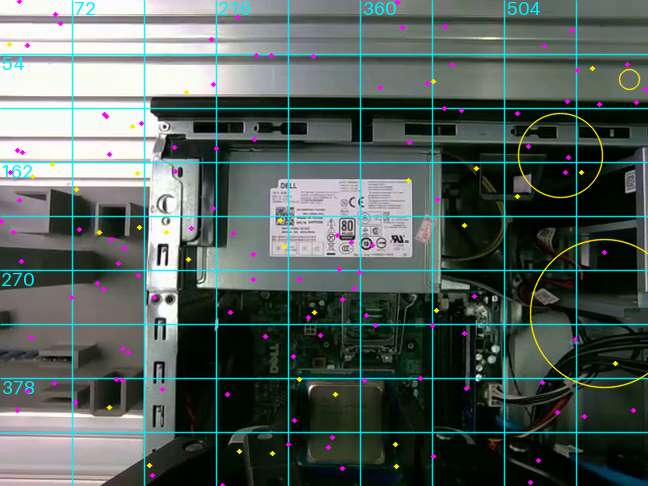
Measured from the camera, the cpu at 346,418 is 15.0 centimeters away.
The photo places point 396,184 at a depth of 21.8 centimeters.
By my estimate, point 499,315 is 35.8 centimeters from the camera.
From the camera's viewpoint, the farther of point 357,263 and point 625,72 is point 625,72.
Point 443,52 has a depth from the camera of 38.1 centimeters.
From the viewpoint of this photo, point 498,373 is 35.3 centimeters away.
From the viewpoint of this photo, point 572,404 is 35.7 centimeters away.
